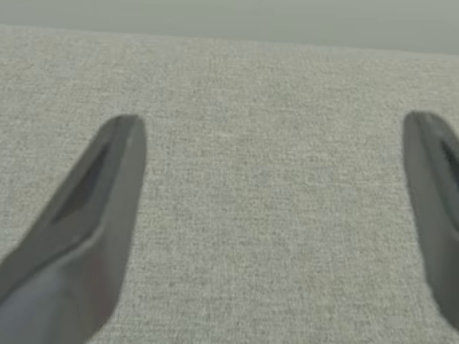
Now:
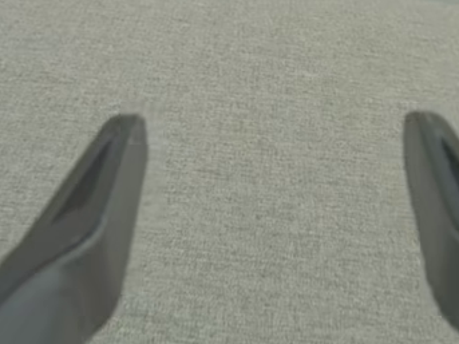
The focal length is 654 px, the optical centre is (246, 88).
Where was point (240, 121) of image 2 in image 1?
[156, 188]
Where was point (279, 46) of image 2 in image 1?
[195, 108]
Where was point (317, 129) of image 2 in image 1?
[232, 189]
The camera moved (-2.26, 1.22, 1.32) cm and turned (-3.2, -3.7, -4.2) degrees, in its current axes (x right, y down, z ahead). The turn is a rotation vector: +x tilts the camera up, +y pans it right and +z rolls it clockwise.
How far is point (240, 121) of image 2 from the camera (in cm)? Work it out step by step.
Same point in image 1: (156, 188)
Lens distortion: small
Corrected for the turn = (156, 188) rotated by (3.2, 3.7, 4.2) degrees = (194, 145)
Shift in x = 194 - 240 = -46 px
Pixels from centre = 194 - 246 = -52 px
Depth = (focal length * move right - pixels from centre * move ahead) / shift = (654 * (-2.26) - (-52) * 1.32) / (-46) = (-1478.04 - (-68.64)) / (-46) = -1409.4 / (-46) = 30.6 cm
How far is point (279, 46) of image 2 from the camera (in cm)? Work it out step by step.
Same point in image 1: (195, 108)
Lens distortion: small
Corrected for the turn = (195, 108) rotated by (3.2, 3.7, 4.2) degrees = (237, 69)
Shift in x = 237 - 279 = -42 px
Pixels from centre = 237 - 246 = -9 px
Depth = (focal length * move right - pixels from centre * move ahead) / shift = (654 * (-2.26) - (-9) * 1.32) / (-42) = (-1478.04 - (-11.88)) / (-42) = -1466.16 / (-42) = 34.9 cm
